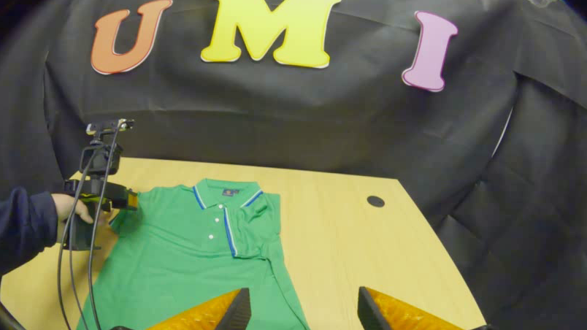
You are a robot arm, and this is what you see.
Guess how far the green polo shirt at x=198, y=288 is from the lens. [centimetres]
31.6
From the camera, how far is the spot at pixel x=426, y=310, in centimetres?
30.2
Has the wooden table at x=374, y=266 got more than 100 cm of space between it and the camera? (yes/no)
No.
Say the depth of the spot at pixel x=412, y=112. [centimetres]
64.0
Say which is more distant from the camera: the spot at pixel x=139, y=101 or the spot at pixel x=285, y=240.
spot at pixel x=139, y=101
